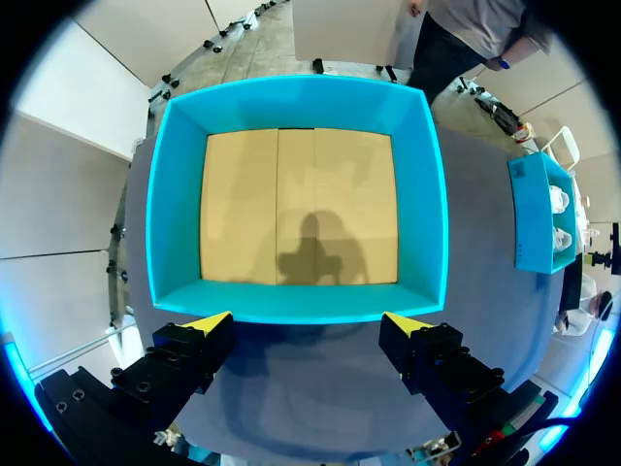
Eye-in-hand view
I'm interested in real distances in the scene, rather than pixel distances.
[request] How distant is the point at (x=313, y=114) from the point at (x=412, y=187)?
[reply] roughly 19.6 centimeters
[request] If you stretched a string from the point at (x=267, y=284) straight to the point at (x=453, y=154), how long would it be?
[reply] roughly 47.0 centimeters
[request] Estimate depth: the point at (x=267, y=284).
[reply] roughly 34.0 centimeters
